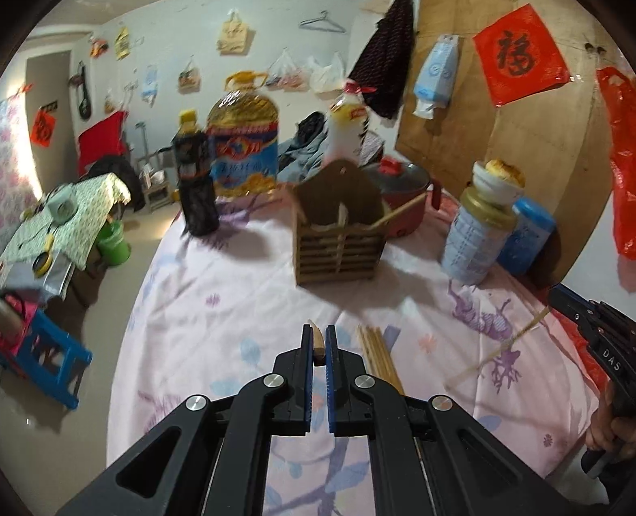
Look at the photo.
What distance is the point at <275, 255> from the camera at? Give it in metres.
0.475m

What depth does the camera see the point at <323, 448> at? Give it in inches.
8.9in

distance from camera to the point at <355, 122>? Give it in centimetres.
50.6cm

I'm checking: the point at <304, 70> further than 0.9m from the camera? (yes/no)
yes

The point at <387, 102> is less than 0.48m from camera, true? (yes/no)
no

